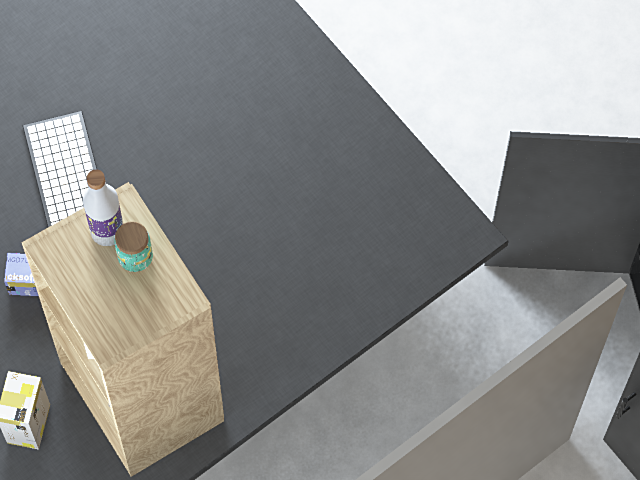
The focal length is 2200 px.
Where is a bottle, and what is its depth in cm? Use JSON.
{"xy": [101, 209], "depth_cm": 371.7}
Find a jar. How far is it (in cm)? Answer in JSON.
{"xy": [133, 246], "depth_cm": 375.5}
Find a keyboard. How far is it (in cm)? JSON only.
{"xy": [60, 163], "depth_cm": 461.4}
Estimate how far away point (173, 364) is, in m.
3.95
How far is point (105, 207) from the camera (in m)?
3.72
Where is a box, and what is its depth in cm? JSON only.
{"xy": [23, 410], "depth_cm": 424.5}
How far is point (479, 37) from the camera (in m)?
5.50
